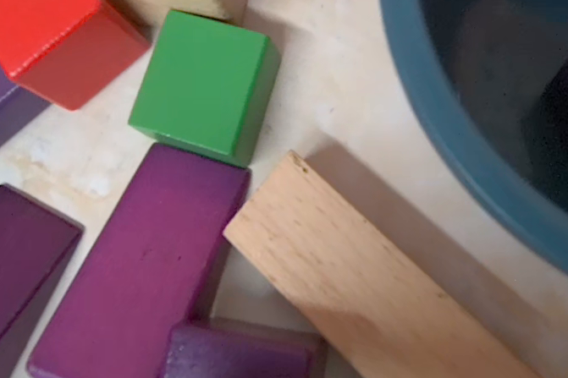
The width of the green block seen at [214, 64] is 0.032 m.
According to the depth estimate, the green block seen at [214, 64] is 0.142 m from the camera.
